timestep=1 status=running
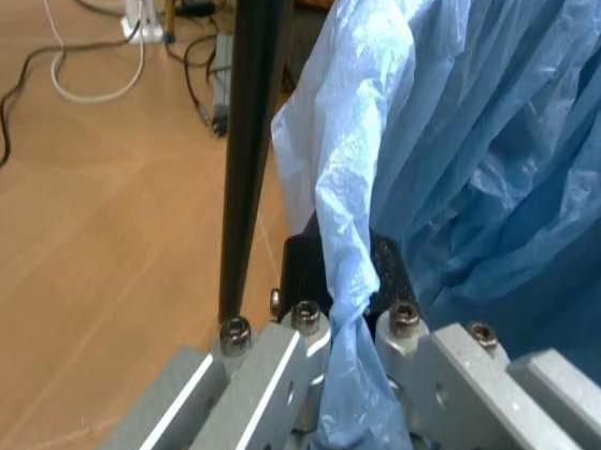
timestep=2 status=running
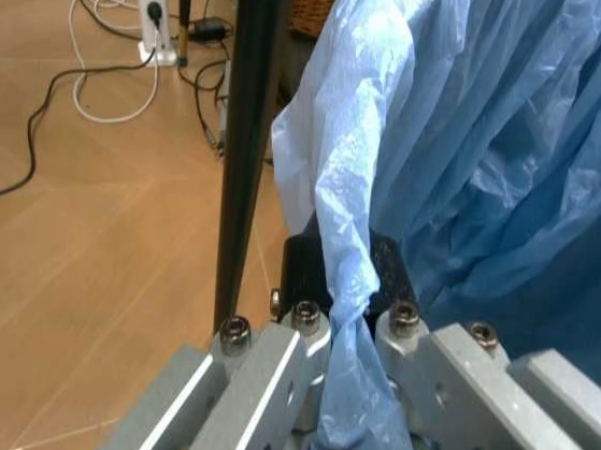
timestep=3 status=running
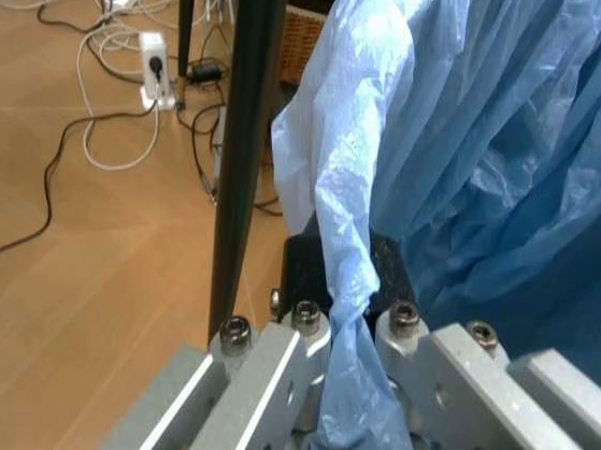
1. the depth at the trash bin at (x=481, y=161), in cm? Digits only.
17.2
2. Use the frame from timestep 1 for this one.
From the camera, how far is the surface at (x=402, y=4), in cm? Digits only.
10.7
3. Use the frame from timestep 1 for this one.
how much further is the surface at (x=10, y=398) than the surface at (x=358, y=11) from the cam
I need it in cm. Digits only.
34.2
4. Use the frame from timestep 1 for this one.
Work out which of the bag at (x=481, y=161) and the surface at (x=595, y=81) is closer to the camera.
surface at (x=595, y=81)
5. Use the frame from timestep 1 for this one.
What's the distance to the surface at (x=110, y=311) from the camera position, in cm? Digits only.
52.6
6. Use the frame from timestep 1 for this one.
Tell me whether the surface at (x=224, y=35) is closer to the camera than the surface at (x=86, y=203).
No.
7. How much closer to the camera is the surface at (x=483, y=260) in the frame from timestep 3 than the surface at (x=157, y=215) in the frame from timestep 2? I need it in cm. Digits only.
52.7
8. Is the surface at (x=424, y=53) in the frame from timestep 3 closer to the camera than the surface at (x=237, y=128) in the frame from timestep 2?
Yes.
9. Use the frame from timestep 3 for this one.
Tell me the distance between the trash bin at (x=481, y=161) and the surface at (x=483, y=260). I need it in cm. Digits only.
4.6
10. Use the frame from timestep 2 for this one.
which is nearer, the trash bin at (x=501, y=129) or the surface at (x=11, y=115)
trash bin at (x=501, y=129)
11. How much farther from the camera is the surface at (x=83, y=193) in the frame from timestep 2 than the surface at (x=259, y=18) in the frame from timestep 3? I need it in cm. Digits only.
40.3
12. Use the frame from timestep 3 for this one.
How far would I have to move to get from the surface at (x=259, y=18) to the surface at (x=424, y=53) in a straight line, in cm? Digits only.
22.7
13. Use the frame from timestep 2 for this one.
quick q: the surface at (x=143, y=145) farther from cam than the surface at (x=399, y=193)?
Yes.
